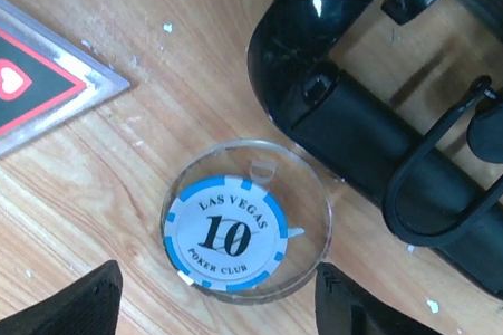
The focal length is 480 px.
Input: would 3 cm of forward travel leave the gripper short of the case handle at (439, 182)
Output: Nope.
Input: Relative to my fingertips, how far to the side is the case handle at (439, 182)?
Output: Right 2.5 in.
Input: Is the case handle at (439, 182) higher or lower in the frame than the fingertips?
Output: Higher.
